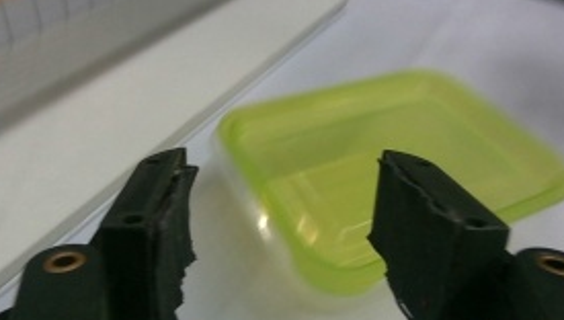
> Can you tell me which is farther away, pixel (154,15) or pixel (519,308)?
pixel (154,15)
> pixel (431,111) vs pixel (146,195), which is further away
pixel (431,111)
> If you measured straight from pixel (154,15) to pixel (519,308) with a ruler, what would you get?
35.6 centimeters
> What is the distance between pixel (146,195) and pixel (335,29), measured point to point?
36.2 centimeters
> How much farther into the scene does pixel (335,29) lie than pixel (212,255)?
19.5 centimeters
